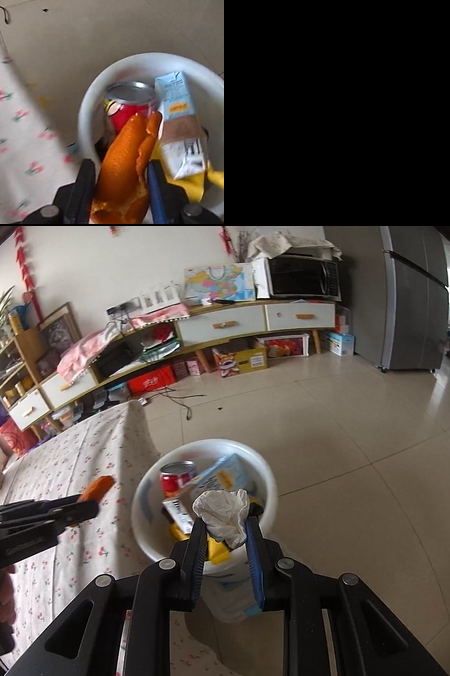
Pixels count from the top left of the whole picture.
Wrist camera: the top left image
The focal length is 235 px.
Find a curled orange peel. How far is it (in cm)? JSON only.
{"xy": [123, 174], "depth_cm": 10.8}
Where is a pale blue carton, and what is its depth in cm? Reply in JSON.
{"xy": [179, 121], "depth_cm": 20.7}
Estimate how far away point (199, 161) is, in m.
0.20
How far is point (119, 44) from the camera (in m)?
0.72
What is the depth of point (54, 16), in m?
0.74
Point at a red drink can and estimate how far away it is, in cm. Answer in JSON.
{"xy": [127, 107], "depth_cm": 22.0}
